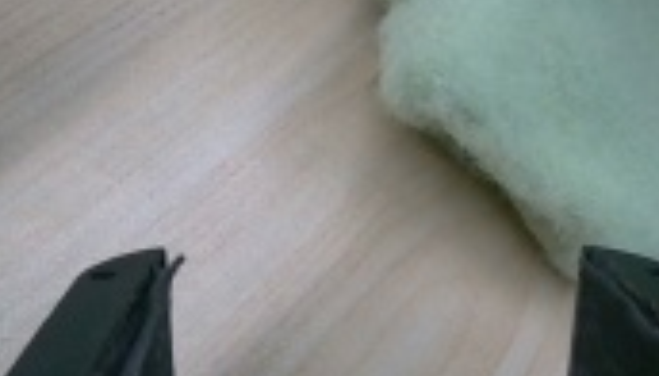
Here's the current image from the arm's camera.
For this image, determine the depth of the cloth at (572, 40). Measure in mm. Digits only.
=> 151
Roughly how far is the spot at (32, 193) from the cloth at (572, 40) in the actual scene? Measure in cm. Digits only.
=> 9.7
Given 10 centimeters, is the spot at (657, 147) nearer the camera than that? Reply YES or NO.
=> NO
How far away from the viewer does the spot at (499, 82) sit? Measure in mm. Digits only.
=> 141
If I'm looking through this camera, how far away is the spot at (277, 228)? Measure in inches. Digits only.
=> 5.8
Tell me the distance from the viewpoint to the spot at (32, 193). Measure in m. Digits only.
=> 0.139
